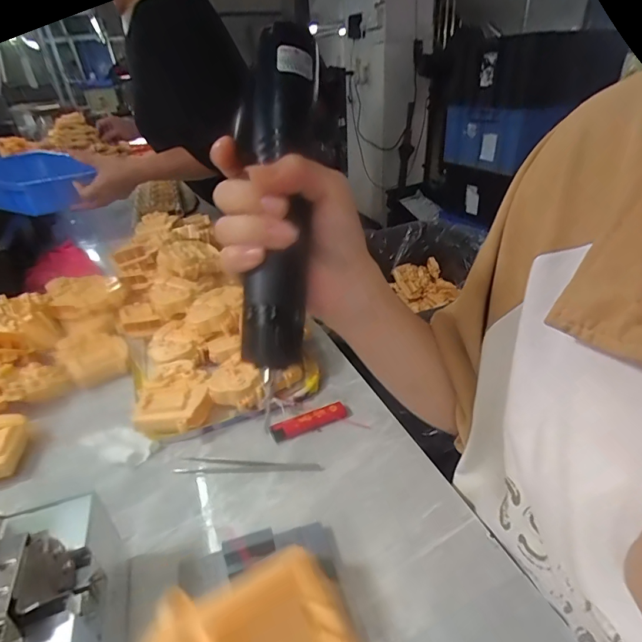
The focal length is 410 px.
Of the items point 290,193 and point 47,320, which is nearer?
point 290,193

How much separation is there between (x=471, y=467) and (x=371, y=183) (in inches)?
100.80

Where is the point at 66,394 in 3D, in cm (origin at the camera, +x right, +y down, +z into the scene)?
(-29.0, 8.4, 46.9)

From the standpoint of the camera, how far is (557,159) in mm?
233

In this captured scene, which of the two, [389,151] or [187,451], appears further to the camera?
[389,151]

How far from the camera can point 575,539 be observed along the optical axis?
7.95 inches

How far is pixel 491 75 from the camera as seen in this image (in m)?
1.601

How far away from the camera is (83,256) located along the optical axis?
0.845m

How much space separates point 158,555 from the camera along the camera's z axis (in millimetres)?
316

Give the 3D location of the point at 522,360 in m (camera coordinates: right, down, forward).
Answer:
(0.120, 0.023, 0.246)

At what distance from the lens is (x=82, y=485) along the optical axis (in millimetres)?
376

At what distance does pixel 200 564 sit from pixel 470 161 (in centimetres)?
174.6

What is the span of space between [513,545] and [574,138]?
260 mm

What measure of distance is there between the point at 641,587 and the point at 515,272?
16.8 cm

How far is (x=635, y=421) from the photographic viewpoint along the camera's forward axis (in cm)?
17.7

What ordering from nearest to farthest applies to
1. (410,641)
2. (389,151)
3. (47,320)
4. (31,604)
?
(31,604), (410,641), (47,320), (389,151)

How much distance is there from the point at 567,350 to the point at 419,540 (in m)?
0.191

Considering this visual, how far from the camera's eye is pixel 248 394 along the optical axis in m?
0.421

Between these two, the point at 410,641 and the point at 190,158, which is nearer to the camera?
the point at 410,641

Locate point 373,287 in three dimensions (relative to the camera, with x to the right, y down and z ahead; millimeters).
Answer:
(32, -20, 251)

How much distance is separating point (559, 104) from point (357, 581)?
1921mm

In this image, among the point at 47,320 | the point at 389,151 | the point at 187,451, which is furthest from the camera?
the point at 389,151

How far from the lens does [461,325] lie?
0.293 meters
